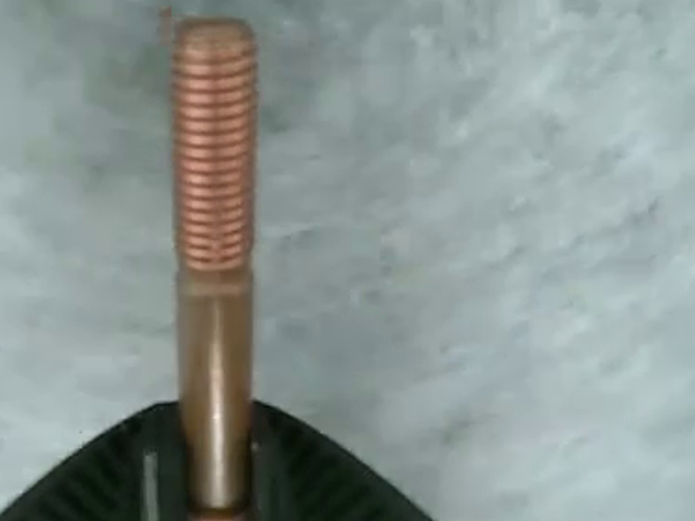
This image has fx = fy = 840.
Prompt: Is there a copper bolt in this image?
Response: Yes

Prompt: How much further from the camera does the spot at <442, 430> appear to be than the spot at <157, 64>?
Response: Approx. 48 millimetres

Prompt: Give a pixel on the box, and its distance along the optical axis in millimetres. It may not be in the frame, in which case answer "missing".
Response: missing

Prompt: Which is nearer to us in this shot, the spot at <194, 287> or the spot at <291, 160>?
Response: The spot at <194, 287>

